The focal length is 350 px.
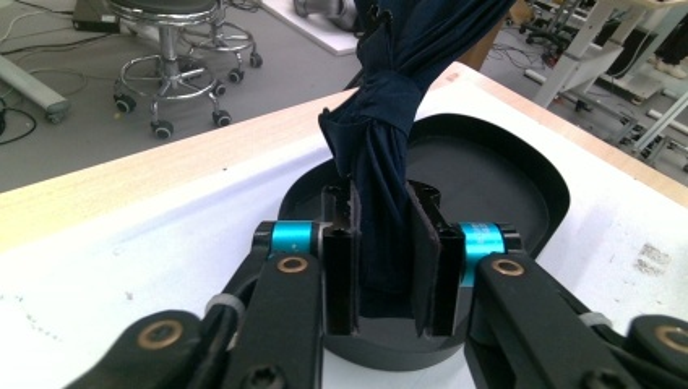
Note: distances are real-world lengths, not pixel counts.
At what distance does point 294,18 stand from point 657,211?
2.22 m

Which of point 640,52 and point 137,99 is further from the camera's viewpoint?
point 640,52

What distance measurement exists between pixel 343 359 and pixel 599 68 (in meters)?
2.56

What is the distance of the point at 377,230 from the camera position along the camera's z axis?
0.09 metres

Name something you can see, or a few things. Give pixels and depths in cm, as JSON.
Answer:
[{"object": "dark navy cloth", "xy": [390, 104], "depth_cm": 9.0}, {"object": "black oval tray", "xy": [487, 170], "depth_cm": 36.6}]

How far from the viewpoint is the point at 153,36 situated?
5.325 feet

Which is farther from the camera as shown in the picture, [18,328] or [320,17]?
[320,17]

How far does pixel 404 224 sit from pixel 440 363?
6.19 inches

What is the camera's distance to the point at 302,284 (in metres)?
0.06

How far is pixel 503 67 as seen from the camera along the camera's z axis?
2525 millimetres

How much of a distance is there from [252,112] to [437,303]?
1475mm

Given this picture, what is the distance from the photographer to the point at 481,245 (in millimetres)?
75

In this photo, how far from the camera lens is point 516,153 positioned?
0.37m

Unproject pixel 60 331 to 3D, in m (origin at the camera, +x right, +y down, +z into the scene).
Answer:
(-0.143, 0.069, 0.176)

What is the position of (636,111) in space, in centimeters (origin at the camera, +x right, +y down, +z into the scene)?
(202.7, -58.0, 241.9)

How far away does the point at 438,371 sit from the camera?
204 mm

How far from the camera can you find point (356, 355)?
19.1cm
